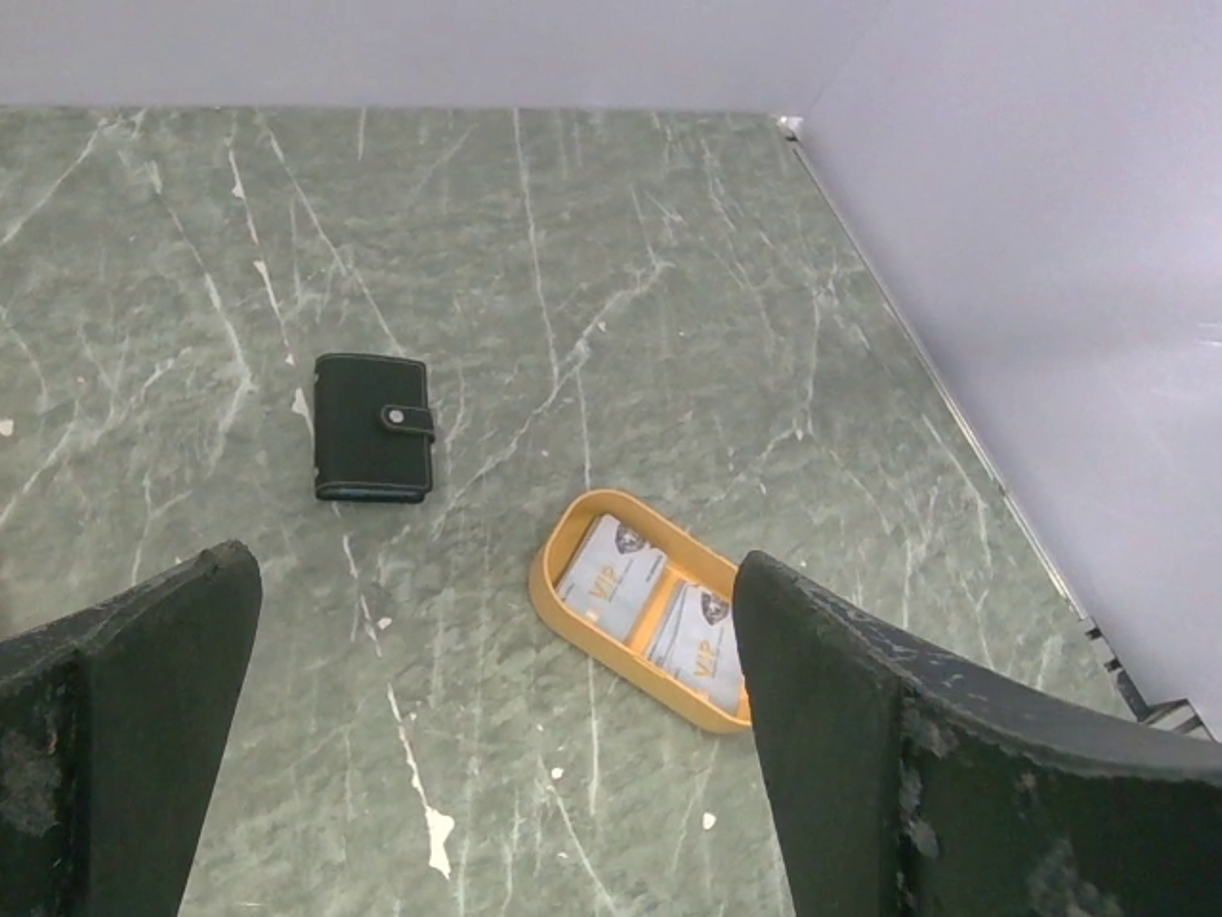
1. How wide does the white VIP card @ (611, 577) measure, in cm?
5.9 centimeters
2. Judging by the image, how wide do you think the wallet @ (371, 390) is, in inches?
3.2 inches
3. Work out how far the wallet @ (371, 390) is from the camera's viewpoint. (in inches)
22.4 inches
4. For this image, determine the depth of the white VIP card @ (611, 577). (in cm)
56.7 centimeters
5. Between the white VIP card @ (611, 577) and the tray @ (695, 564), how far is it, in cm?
6.8 centimeters
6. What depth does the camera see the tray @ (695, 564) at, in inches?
23.3 inches
